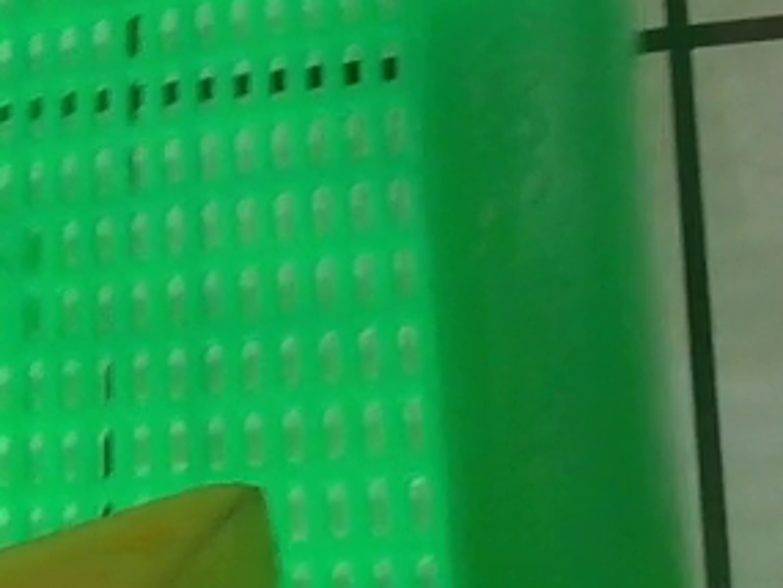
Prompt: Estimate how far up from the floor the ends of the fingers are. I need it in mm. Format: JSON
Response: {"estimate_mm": 73}

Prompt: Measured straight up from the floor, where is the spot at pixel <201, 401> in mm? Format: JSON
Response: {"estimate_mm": 0}

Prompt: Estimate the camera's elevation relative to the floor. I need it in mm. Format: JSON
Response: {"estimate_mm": 169}

